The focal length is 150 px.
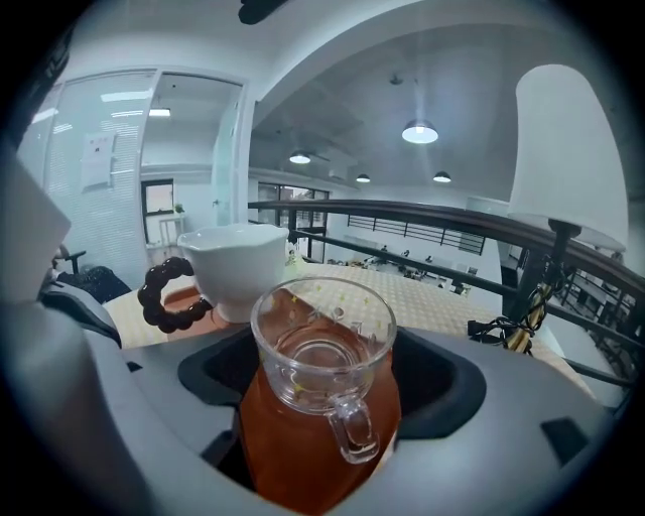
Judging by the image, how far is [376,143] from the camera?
3.519 metres

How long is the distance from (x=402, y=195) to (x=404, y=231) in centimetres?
136.6

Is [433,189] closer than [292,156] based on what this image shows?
No

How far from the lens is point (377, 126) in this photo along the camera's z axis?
284.2 centimetres

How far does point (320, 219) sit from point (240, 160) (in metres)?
5.523

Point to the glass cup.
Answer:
(323,348)

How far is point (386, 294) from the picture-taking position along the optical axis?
1.086ft

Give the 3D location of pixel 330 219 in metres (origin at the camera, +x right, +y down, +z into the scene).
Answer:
(0.285, -1.572, 6.660)

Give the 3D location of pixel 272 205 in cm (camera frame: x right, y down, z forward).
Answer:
(-45.0, -43.5, 126.5)

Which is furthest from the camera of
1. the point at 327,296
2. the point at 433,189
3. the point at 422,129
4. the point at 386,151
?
the point at 433,189

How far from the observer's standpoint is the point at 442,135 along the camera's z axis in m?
2.358

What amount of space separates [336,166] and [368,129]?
4.734 feet

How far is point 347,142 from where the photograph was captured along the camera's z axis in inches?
147.74

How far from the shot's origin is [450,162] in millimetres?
3144

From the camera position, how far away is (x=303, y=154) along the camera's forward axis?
10.636 feet

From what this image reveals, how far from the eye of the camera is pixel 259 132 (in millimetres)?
3259

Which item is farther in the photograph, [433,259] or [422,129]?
[433,259]

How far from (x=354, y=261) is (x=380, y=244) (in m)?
1.814
